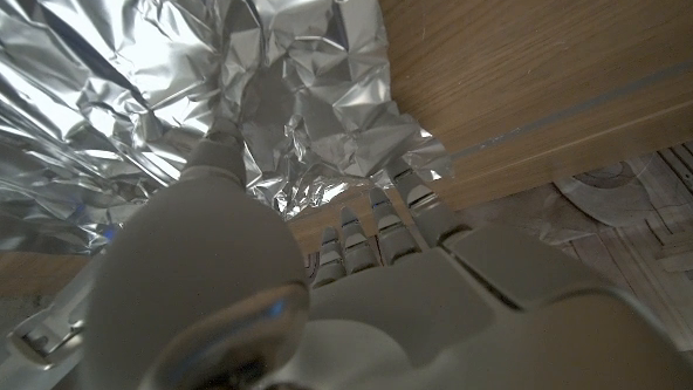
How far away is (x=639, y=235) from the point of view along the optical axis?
40.3 centimetres

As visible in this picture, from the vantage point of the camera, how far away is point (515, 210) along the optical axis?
1.630 ft

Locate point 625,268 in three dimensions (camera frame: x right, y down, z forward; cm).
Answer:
(39.8, 9.8, 39.5)

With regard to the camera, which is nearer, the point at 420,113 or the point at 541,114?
the point at 420,113

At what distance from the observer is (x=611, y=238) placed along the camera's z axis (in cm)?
41.6

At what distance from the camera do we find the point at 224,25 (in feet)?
0.37

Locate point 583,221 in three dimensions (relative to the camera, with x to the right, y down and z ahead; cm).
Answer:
(37.8, 4.1, 44.0)

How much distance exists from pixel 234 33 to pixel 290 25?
25mm

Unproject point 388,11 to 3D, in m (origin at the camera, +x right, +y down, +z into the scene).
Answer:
(0.021, -0.086, 0.139)

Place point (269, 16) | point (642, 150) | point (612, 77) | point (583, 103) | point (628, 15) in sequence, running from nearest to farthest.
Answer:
1. point (269, 16)
2. point (628, 15)
3. point (612, 77)
4. point (583, 103)
5. point (642, 150)

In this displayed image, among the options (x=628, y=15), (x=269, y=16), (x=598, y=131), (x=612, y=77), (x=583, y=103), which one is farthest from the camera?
(x=598, y=131)

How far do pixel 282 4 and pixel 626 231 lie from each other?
1.800 ft

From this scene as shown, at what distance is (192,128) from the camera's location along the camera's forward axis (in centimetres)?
14.8

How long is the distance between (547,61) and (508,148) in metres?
0.14

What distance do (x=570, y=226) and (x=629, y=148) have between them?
0.12 meters

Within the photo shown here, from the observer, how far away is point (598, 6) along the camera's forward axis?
16.7cm

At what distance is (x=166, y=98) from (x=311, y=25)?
85mm

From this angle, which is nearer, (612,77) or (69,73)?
(69,73)

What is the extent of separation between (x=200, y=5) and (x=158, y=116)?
0.06 m

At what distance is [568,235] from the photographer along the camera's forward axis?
442 mm

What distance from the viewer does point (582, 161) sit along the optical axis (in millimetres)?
416

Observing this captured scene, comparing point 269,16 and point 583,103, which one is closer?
point 269,16

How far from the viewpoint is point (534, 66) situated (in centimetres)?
20.3
